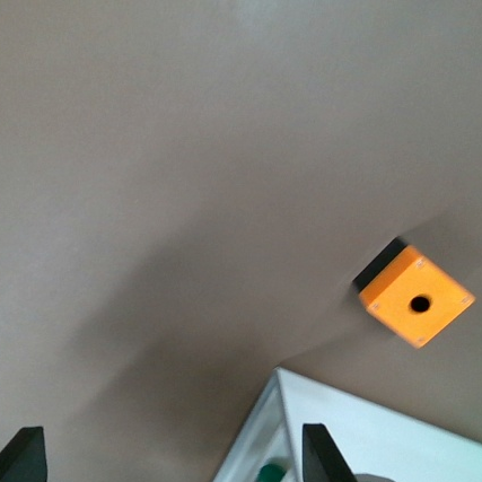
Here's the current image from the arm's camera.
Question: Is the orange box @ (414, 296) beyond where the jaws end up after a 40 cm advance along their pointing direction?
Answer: No

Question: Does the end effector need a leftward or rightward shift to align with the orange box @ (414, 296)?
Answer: Right

